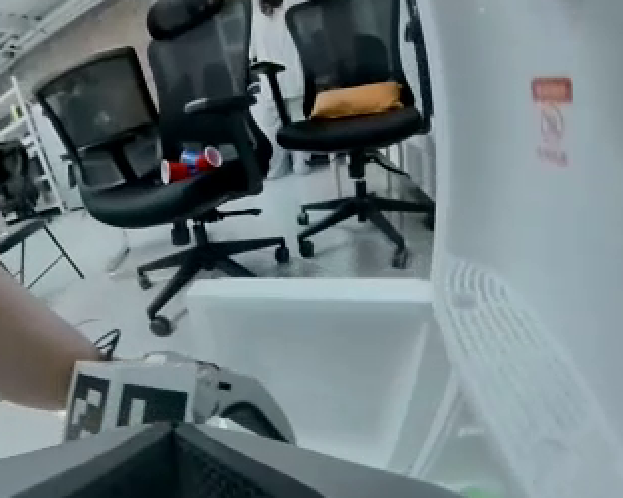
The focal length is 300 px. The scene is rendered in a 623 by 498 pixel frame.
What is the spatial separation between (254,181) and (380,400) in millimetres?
660

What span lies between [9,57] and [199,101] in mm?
4523

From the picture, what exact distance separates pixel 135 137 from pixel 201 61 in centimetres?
38.5

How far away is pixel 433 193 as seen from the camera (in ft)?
4.738

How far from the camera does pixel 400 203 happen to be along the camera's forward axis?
135.1 cm

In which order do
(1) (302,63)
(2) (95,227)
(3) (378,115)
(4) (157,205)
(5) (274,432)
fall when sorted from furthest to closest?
1. (2) (95,227)
2. (1) (302,63)
3. (3) (378,115)
4. (4) (157,205)
5. (5) (274,432)

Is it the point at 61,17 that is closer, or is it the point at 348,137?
the point at 348,137

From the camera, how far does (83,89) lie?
877mm

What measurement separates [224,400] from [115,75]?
1219 millimetres

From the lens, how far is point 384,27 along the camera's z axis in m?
1.211

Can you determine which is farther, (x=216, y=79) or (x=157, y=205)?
(x=216, y=79)

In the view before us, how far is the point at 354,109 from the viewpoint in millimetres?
1234

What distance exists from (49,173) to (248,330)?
13.191 ft

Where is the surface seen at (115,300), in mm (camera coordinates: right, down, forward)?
(-782, 208, 1049)

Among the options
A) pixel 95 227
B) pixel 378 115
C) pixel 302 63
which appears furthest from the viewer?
pixel 95 227

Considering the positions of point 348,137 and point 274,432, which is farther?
point 348,137

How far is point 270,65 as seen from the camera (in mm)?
1048

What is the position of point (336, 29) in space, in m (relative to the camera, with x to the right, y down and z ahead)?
(0.173, -0.949, 1.258)

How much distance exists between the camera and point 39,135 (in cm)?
256.2

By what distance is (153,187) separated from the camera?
0.806 m

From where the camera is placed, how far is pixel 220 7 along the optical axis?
0.879 meters

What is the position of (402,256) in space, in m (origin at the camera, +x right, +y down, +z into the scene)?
(0.313, 0.022, 1.103)

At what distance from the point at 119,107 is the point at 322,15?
3.205ft
